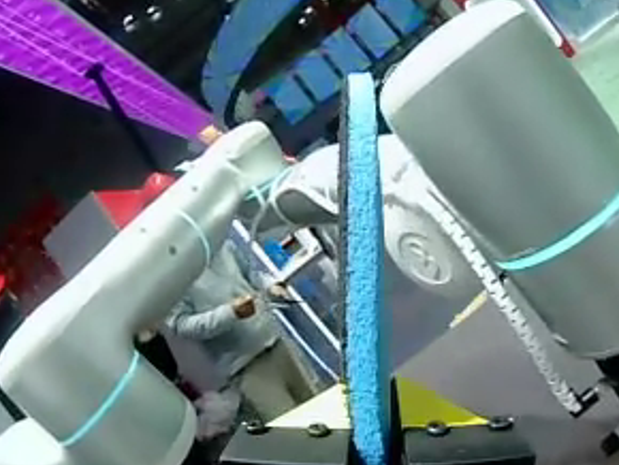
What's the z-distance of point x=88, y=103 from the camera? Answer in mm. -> 7713 millimetres.
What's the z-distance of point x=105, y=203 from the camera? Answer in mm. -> 5237 millimetres.
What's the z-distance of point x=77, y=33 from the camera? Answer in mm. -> 6142 millimetres.
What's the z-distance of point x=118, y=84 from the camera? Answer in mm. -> 7623 millimetres.
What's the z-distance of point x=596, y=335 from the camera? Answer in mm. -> 197 millimetres.
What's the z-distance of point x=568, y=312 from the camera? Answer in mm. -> 202 millimetres.
